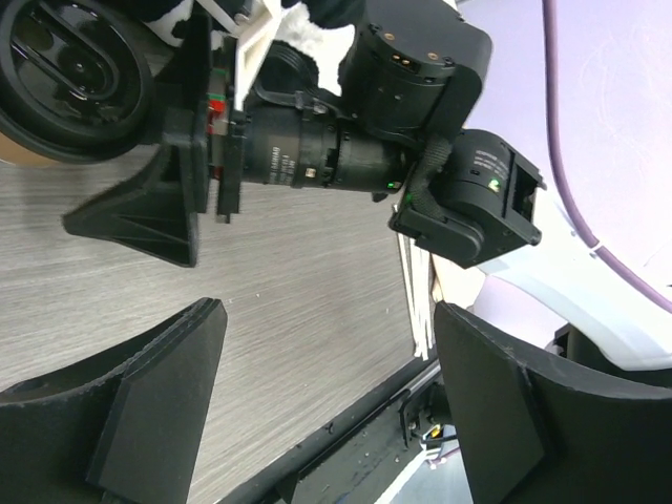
> The surface at (186, 57) or the lid near (63, 74): which one is nearer the camera?
lid near (63, 74)
> Which one is deeper in the image, the surface at (398, 408) or the surface at (169, 362)?
surface at (398, 408)
> Is the separation between the surface at (338, 375) and the camera under 89 centimeters?
Yes.
> distance from camera to the surface at (101, 55) in centimeters? Roughly is fine.
21
> How far is the surface at (183, 198) from where the picture was taken in centimeters? Roughly is fine.
22
> depth from camera for the surface at (429, 145)
Measure in centimeters. Roughly is fine.
23
